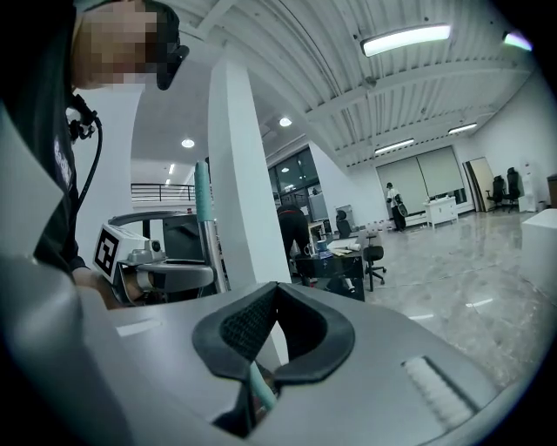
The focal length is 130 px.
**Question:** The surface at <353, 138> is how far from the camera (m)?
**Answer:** 2.85

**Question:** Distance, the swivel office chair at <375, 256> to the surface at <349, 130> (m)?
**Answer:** 2.76

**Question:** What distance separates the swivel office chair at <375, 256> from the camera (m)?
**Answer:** 1.57

